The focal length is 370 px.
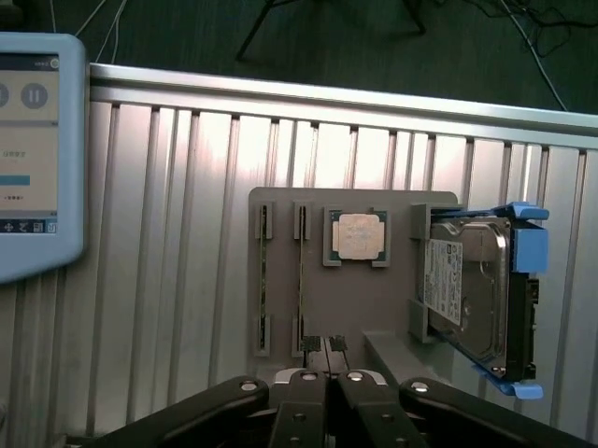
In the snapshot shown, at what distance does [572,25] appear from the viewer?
122.2 cm

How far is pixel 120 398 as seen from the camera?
14.45 inches

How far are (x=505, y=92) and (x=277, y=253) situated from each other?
47.13 inches

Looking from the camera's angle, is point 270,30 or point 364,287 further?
point 270,30

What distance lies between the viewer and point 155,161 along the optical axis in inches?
14.38

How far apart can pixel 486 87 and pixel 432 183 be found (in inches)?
41.29

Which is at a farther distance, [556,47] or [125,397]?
[556,47]

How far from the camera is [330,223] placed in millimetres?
353

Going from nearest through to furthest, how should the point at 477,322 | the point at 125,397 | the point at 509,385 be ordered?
the point at 509,385, the point at 477,322, the point at 125,397

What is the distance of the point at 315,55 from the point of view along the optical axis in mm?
1179

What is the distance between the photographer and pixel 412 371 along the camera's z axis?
26.9 centimetres

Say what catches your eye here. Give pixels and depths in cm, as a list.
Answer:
- hard drive [455,280]: 27.9 cm
- tablet [27,140]: 33.2 cm

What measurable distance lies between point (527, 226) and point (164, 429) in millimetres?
224

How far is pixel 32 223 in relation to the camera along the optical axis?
330 millimetres

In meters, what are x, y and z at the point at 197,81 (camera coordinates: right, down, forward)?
(-0.100, -0.146, 0.364)

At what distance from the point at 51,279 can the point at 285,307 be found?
0.771ft

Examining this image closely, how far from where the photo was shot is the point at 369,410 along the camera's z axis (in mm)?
84

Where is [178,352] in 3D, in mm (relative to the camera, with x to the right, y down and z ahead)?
(-119, 124, 368)
